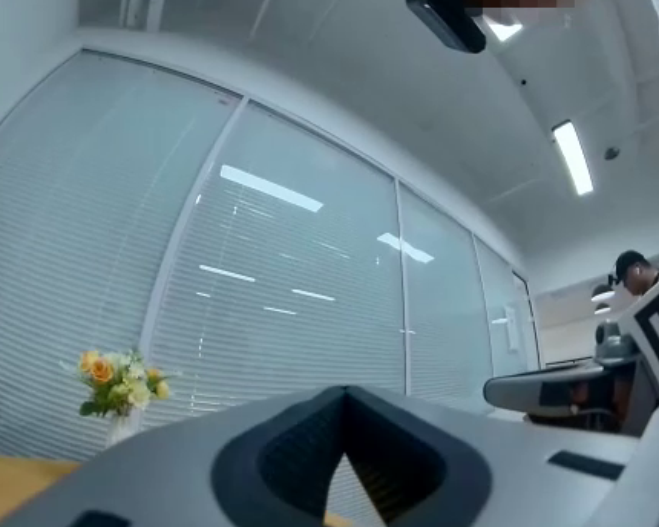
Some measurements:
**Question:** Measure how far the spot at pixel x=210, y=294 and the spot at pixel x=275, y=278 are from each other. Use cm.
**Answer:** Estimated: 23.5 cm.

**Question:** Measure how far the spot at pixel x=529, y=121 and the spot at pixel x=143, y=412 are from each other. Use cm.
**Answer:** Estimated: 345.9 cm.

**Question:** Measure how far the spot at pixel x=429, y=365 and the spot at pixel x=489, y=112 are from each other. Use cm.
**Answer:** Estimated: 242.1 cm.

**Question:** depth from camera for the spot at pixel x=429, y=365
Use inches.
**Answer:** It's about 42.5 in away.

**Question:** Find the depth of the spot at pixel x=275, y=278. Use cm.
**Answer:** About 84.4 cm from the camera.

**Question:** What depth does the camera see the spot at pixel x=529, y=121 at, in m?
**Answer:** It's 1.722 m away.

